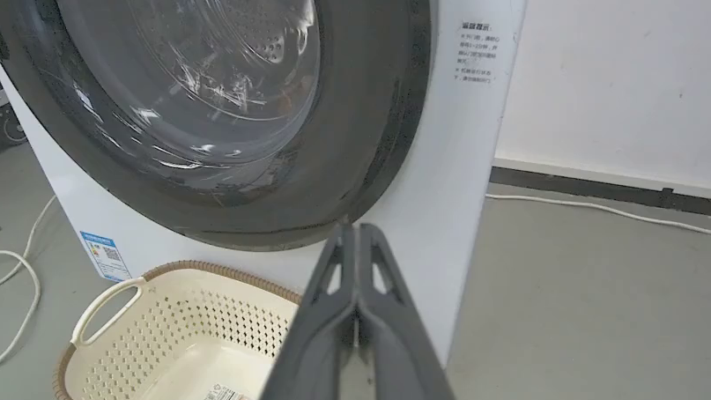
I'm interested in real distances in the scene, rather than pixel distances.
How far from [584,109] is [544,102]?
76mm

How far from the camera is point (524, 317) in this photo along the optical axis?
71.9 cm

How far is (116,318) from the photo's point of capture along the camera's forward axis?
21.88 inches

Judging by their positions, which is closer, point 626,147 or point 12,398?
point 12,398

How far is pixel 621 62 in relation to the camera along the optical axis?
0.797 m

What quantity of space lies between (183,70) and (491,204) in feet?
2.287

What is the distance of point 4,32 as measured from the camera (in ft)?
1.470

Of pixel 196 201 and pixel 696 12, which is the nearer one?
pixel 196 201

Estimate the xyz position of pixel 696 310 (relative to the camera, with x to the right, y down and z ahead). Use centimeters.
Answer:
(57.4, 18.6, 71.8)

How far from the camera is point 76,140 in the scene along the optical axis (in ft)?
1.659

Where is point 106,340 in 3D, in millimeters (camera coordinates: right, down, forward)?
(-324, 182, 541)

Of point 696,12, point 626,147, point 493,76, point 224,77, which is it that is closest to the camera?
point 493,76

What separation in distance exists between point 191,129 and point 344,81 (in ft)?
0.819

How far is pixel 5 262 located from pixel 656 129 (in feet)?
4.333

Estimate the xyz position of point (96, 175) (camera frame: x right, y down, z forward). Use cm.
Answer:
(-32.5, -3.1, 53.0)

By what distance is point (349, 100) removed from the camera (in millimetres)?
361

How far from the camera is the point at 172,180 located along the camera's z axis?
491mm

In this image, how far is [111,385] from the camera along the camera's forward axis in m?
0.552

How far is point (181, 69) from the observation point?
0.488 metres

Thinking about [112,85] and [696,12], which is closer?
[112,85]

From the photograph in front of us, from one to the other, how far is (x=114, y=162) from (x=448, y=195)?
38.9cm

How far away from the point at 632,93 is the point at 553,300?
42.3cm

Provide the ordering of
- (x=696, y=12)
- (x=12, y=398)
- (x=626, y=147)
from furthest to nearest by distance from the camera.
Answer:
(x=626, y=147)
(x=696, y=12)
(x=12, y=398)
